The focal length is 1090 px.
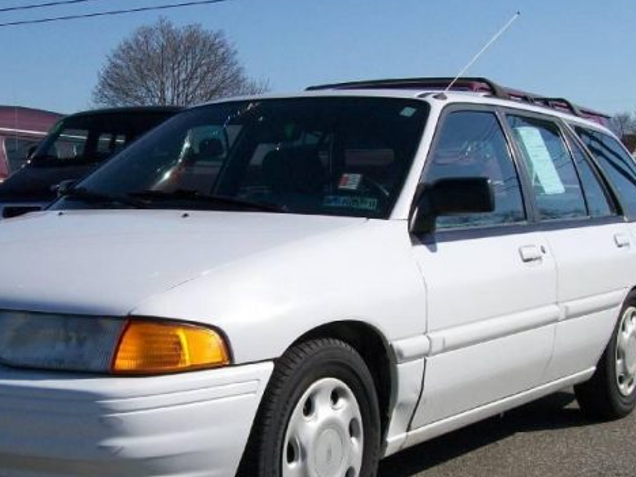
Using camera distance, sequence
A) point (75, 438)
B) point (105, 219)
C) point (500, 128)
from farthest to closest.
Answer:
1. point (500, 128)
2. point (105, 219)
3. point (75, 438)

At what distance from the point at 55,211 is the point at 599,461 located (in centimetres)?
267

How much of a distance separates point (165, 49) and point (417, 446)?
36804mm

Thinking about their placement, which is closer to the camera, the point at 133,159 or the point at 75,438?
the point at 75,438

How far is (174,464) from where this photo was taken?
116 inches

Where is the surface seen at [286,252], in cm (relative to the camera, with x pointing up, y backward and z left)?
(-4, -345, 10)

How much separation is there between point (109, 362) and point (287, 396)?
1.97 feet

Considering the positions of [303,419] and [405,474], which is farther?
[405,474]

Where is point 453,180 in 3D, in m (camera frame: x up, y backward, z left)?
(0.21, -4.01, -0.49)

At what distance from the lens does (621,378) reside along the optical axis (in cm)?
581

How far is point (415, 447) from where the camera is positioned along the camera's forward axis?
513 cm

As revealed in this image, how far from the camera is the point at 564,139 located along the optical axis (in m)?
5.58

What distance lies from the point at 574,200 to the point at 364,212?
179 centimetres

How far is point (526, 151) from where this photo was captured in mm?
5073

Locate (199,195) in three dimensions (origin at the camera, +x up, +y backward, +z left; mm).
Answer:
(172, -4261, 468)

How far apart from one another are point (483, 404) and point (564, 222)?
1.15m

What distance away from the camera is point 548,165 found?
17.3ft

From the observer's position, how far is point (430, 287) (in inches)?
156

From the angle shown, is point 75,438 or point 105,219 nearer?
point 75,438

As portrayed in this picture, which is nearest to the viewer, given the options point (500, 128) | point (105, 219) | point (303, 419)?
point (303, 419)

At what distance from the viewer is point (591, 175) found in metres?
5.73

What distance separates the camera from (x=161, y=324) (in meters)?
2.97

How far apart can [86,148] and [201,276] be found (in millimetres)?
8336
